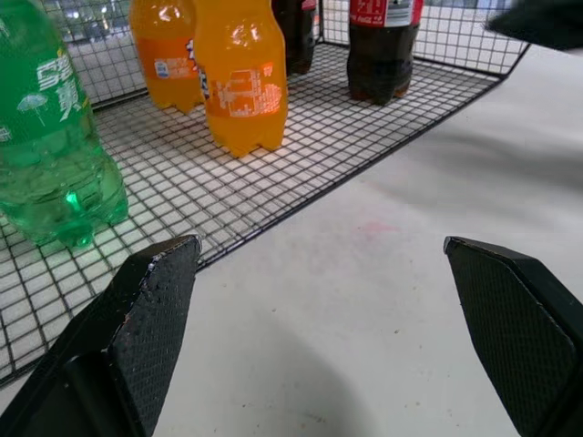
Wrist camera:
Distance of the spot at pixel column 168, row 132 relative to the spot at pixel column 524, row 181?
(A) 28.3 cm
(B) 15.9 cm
A

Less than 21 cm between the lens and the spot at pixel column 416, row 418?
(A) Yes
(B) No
A

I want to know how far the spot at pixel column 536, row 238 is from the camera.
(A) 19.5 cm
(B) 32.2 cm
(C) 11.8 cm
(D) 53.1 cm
A

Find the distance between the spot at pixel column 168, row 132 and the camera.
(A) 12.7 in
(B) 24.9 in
A

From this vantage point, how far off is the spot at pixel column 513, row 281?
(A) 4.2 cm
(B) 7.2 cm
B

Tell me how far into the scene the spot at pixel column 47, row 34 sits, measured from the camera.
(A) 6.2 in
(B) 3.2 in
A

